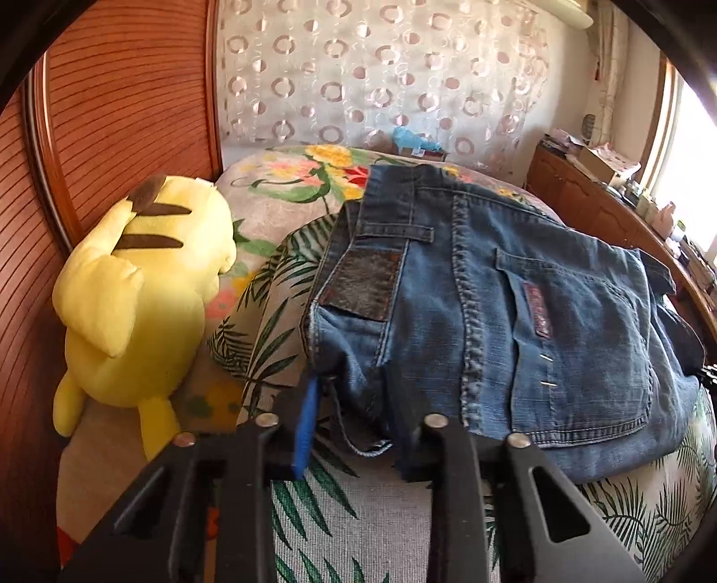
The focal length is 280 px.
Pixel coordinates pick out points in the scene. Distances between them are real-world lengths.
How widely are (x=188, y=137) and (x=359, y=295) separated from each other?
32.78 inches

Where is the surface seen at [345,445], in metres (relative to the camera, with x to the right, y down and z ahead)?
(-0.002, 0.060, 0.108)

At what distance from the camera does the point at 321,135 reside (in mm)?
1582

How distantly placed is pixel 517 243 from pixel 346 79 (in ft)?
5.685

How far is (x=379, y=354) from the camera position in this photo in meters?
0.130

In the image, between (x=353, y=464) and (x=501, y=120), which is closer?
(x=353, y=464)

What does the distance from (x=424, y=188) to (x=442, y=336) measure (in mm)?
125

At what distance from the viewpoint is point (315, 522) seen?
0.083 meters

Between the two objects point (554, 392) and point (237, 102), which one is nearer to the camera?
point (554, 392)

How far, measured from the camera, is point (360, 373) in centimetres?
11.9

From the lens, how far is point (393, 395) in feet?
0.303

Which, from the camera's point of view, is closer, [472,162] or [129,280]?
[129,280]

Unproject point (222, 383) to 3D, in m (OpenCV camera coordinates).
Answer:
(-0.176, 0.109, 0.343)

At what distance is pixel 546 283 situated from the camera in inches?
6.84

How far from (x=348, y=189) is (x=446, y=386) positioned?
0.782m

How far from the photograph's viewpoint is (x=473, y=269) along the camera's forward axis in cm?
17.5

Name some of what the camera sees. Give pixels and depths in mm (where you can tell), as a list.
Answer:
- wooden headboard (112, 112)
- yellow plush toy (135, 296): 221 mm

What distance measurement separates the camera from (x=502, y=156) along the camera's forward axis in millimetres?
1596
